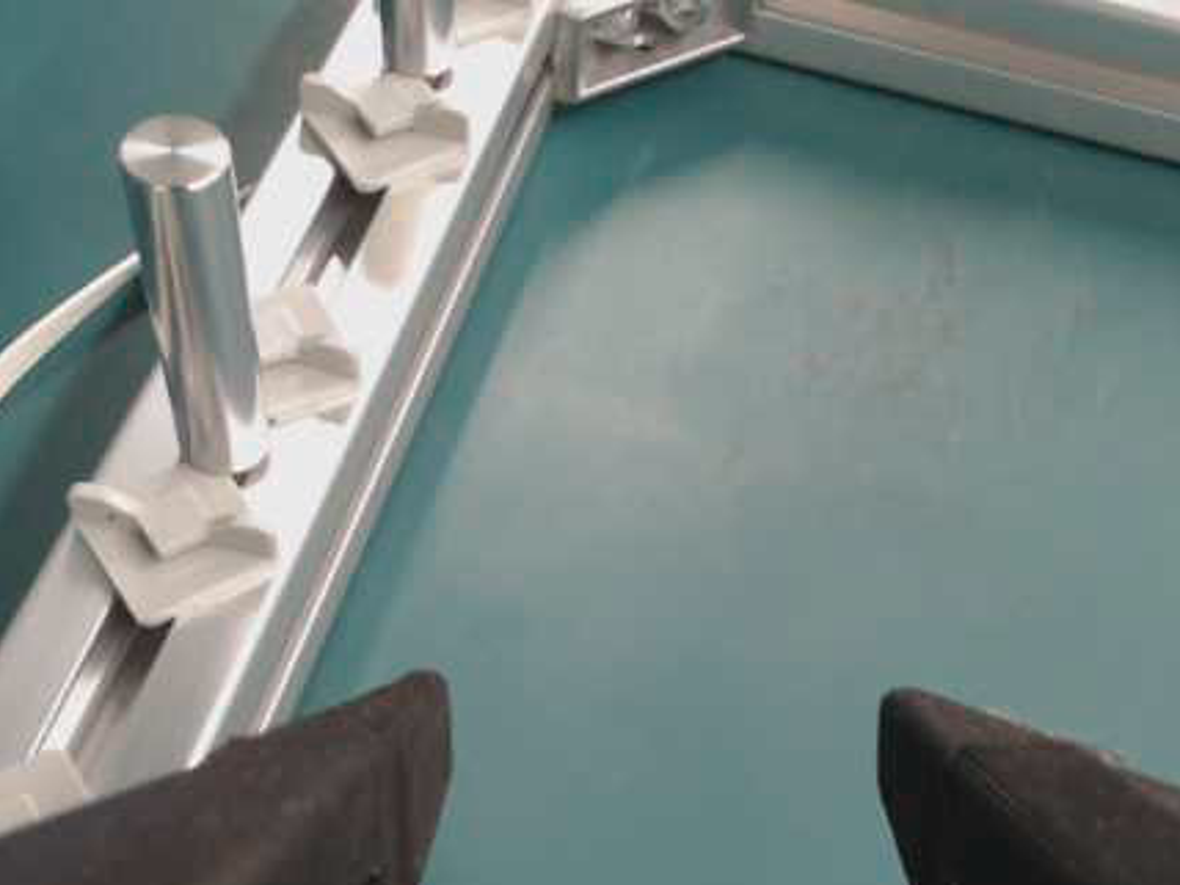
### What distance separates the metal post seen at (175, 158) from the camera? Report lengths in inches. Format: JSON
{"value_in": 7.5}

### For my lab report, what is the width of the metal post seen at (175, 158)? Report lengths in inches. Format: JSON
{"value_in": 0.4}

